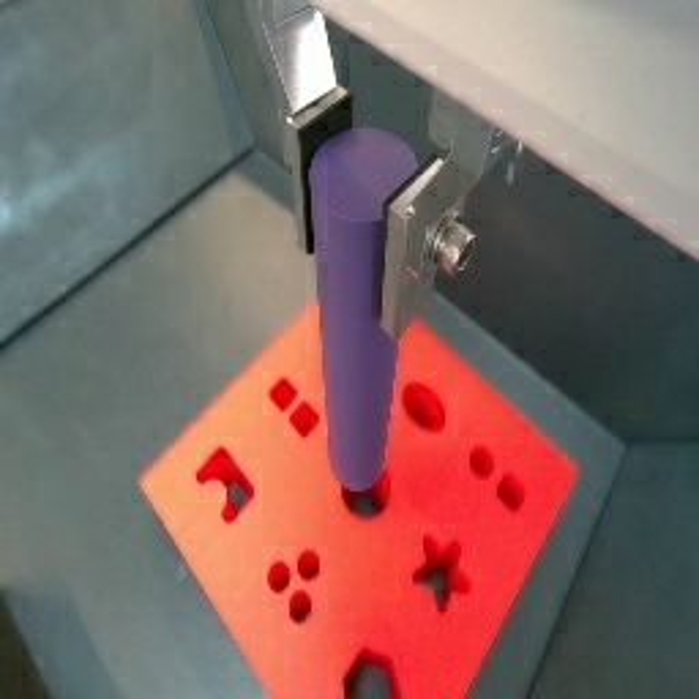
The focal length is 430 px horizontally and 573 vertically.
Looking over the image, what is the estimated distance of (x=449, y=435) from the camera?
325 mm

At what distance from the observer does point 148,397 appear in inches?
15.61

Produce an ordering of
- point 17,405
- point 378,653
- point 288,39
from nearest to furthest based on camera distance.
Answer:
point 288,39 < point 378,653 < point 17,405

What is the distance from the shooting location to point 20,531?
34.2 cm

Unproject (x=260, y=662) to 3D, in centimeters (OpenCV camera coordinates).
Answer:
(-4.9, 14.3, 25.7)

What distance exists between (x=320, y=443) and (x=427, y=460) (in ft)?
0.262

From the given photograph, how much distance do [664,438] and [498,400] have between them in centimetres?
13.9

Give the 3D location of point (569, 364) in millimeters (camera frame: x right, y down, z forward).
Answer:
(200, 10, 372)

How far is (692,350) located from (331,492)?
26.1 centimetres

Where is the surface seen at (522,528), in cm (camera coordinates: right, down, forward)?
(12.6, 9.3, 29.4)

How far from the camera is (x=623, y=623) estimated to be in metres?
0.278

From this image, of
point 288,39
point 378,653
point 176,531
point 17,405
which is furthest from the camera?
point 17,405

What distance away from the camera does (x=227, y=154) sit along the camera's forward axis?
1.770ft

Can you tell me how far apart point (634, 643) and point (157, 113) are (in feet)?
1.885

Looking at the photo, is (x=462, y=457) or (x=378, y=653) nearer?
(x=378, y=653)

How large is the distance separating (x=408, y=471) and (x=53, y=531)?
0.288 m

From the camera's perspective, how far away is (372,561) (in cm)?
28.4

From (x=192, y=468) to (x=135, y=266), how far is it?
0.779 feet

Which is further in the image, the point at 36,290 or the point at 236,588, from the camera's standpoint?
the point at 36,290

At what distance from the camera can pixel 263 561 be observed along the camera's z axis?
28.4 cm

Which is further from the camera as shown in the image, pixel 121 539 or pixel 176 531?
pixel 121 539

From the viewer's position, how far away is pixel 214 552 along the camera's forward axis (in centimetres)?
28.6

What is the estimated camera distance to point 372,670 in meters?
0.288
